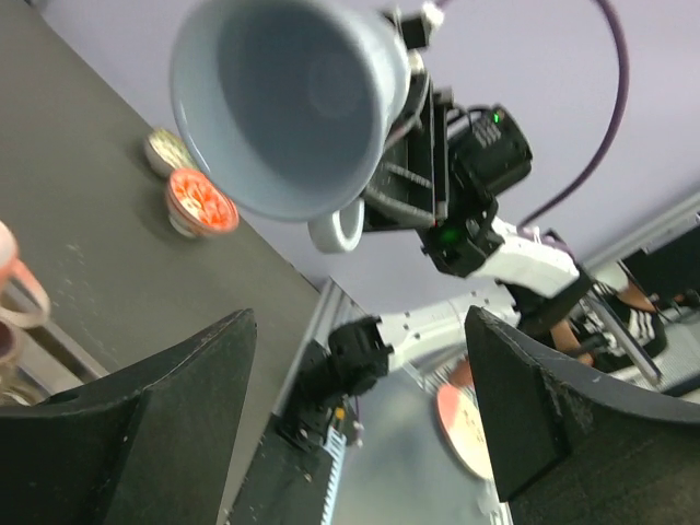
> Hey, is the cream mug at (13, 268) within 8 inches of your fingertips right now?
nope
